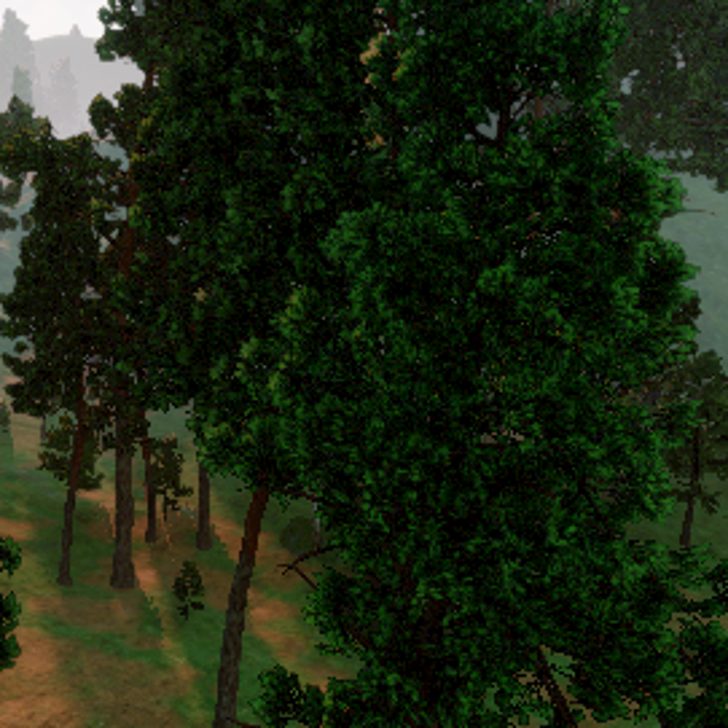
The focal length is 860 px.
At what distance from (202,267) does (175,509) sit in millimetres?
31258

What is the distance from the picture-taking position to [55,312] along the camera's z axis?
150 feet

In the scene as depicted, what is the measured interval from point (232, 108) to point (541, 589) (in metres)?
18.1

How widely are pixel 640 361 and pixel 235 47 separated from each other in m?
17.9

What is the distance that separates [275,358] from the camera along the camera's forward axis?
1819 cm

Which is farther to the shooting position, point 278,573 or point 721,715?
point 278,573

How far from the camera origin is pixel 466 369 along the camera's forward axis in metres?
16.7

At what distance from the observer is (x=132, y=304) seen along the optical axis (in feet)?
100

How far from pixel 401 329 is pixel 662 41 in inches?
2813

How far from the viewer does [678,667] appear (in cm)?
1677

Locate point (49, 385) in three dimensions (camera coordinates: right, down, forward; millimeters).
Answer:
(-16689, 1075, 43272)

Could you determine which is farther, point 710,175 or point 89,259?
point 710,175

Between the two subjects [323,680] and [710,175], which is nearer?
[323,680]

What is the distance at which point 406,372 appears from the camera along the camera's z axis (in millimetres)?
16807

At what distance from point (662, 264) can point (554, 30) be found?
16.4 ft

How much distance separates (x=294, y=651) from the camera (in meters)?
49.8

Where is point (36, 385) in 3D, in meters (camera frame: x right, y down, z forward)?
(-17.41, 1.08, 43.19)

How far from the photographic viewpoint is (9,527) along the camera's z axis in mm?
54390

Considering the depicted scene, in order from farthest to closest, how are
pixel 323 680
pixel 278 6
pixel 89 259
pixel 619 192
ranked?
pixel 323 680 → pixel 89 259 → pixel 278 6 → pixel 619 192

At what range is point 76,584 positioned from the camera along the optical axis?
166 ft

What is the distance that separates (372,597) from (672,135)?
224ft

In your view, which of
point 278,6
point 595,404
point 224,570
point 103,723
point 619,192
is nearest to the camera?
point 619,192

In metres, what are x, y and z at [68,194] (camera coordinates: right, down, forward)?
(-15.78, -9.07, 42.99)
